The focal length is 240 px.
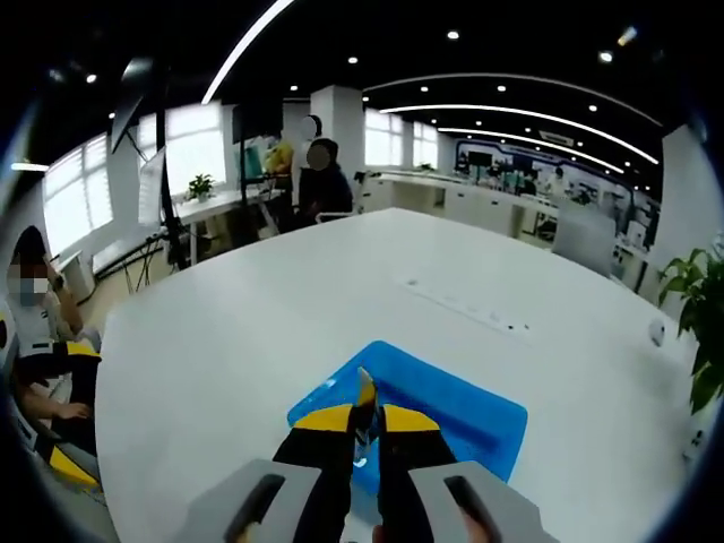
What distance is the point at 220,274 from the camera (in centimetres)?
48.2

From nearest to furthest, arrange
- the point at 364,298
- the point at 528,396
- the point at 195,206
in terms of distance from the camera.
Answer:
the point at 528,396 → the point at 364,298 → the point at 195,206

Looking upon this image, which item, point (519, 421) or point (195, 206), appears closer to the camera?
point (519, 421)

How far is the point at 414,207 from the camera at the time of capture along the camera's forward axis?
3.275 m

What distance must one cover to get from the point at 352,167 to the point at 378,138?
5.161 feet

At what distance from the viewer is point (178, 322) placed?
32.3 cm

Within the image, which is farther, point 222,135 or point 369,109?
point 369,109

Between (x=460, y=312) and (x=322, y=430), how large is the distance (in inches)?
13.12

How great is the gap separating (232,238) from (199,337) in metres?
2.422

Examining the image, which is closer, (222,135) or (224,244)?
(224,244)

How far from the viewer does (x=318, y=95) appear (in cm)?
296.2

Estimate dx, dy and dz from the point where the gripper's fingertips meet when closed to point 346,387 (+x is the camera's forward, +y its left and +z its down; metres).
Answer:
(0.084, 0.021, 0.030)

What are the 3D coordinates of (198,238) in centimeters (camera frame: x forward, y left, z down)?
(165.7, 142.4, -43.2)

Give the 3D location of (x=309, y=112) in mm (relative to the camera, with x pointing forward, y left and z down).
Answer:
(3569, 1062, -3357)

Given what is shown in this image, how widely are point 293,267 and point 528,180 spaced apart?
5.023 m

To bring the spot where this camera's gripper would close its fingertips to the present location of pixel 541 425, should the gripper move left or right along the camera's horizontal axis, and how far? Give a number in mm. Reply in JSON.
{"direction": "right", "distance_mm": 189}

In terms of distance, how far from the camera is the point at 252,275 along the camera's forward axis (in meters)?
0.475

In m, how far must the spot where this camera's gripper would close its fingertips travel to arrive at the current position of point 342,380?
0.083

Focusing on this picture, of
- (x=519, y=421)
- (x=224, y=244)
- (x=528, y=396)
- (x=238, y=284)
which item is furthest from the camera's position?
(x=224, y=244)

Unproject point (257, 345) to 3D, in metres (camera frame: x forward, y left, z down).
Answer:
(0.295, 0.146, 0.077)

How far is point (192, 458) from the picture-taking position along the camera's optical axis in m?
0.142

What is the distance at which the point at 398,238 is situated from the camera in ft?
2.197

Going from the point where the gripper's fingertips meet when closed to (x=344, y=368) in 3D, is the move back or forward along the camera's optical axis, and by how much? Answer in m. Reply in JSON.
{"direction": "forward", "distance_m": 0.082}

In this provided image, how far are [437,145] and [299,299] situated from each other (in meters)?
6.296

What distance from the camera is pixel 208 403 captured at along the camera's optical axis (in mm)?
205

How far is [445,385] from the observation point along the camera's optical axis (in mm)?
197

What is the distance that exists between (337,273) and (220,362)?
0.940 feet
